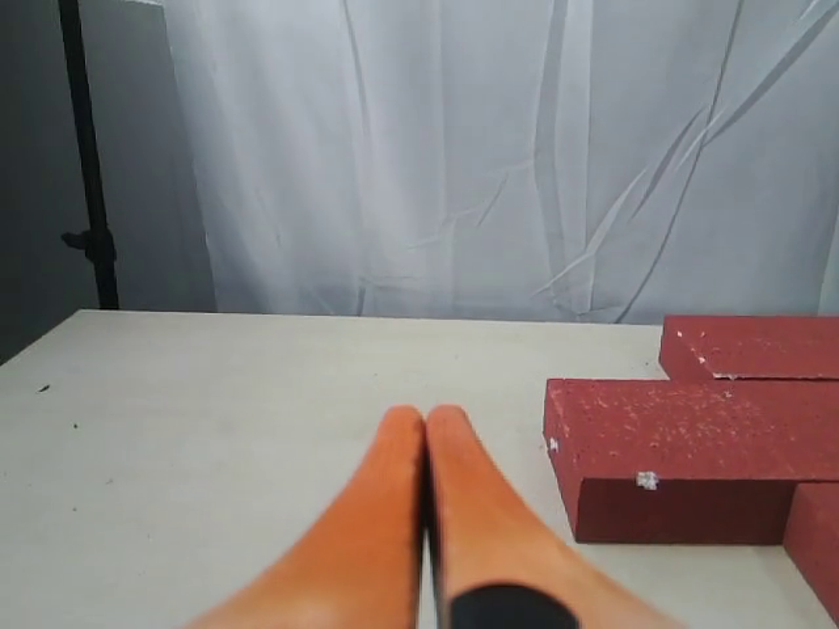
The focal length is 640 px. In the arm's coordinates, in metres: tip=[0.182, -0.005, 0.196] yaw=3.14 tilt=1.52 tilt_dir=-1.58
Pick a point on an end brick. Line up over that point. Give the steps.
End brick: at (682, 452)
Spot straight below the gripper: below the image
Gap right in the image ≈ 0.175 m
Gap up in the image ≈ 0.233 m
Image right, in the arm's axes = (cos(yaw), sin(yaw)) = (cos(3.14), sin(3.14)) = (-1.000, 0.002)
Image up, in the arm's axes = (-sin(yaw), cos(yaw)) = (-0.002, -1.000)
Move = gap right × image right + gap up × image up = 0.175 × (-1.000, 0.002) + 0.233 × (-0.002, -1.000) = (-0.175, -0.233) m
Target = tip + move = (0.182, -0.005) + (-0.175, -0.233) = (0.007, -0.238) m
Length of the move = √((-0.175)² + (-0.233)²) = 0.291 m
Already lined up (within 0.02 m)? 0.291 ≥ 0.02, so no
